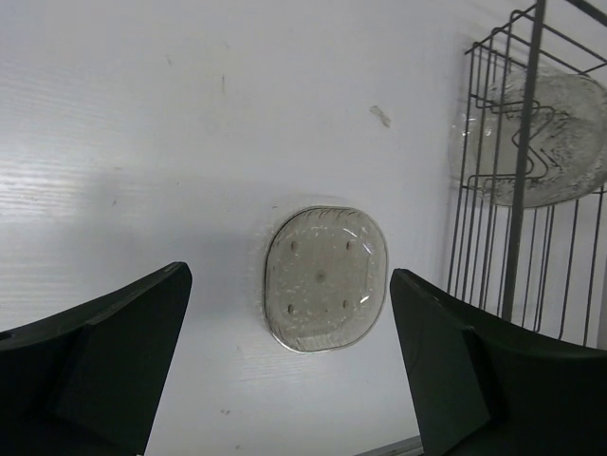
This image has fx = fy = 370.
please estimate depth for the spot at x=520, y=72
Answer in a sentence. That's 43.3 centimetres.
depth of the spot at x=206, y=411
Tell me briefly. Somewhere near 33.4 centimetres.
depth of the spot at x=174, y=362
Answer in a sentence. Its depth is about 31.7 centimetres.
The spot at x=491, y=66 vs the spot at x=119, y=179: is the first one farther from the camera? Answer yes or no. Yes
